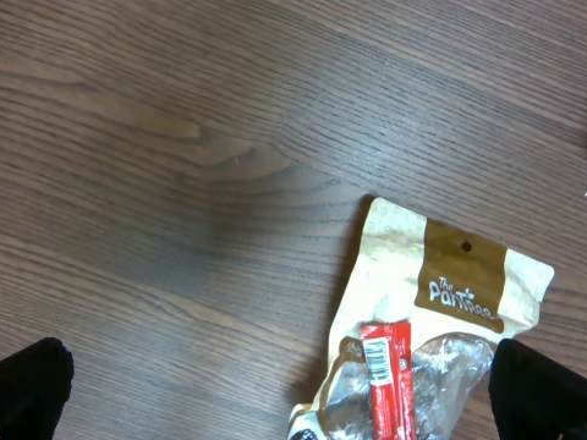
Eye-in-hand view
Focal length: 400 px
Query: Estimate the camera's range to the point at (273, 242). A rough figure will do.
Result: The point at (273, 242) appears at a camera distance of 29 cm.
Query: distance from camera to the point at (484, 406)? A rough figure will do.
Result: Along the camera's viewing axis, the point at (484, 406) is 33 cm out.
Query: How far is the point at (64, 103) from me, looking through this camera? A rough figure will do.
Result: The distance from the camera to the point at (64, 103) is 26 cm.
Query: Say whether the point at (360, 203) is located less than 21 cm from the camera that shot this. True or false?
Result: False.
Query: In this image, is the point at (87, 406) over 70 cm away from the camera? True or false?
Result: False.
